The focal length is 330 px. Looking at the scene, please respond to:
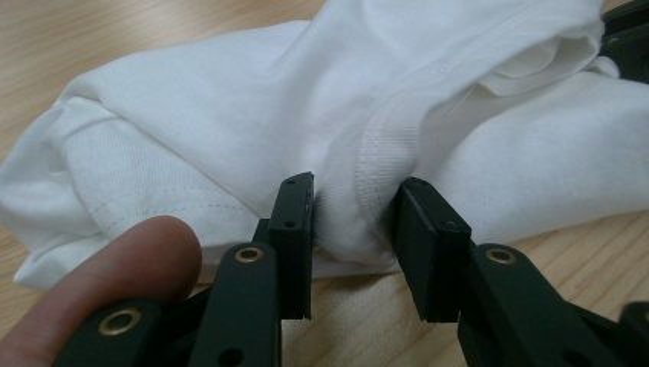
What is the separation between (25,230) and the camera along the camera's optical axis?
95 mm

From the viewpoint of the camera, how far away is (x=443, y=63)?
0.10 metres

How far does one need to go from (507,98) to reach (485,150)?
0.098 ft

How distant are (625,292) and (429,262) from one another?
7.5cm

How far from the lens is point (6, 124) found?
16.9 centimetres

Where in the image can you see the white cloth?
[368, 98]

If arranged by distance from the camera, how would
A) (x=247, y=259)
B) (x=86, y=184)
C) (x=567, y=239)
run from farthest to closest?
(x=567, y=239), (x=86, y=184), (x=247, y=259)

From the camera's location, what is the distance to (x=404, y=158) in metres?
0.09

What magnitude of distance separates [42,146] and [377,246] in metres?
0.10

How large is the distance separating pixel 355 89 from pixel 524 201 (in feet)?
0.21

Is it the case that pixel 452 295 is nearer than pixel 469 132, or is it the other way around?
pixel 452 295

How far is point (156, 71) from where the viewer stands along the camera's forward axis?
114 millimetres

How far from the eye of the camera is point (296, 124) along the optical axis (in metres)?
0.11

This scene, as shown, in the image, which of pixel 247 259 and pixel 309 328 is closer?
pixel 247 259

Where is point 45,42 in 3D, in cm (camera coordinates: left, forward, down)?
(18.0, 21.2, -9.1)

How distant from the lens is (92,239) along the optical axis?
9.4 centimetres

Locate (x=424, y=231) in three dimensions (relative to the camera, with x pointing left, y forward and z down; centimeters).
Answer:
(-2.2, 7.2, 1.0)

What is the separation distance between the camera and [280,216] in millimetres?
77
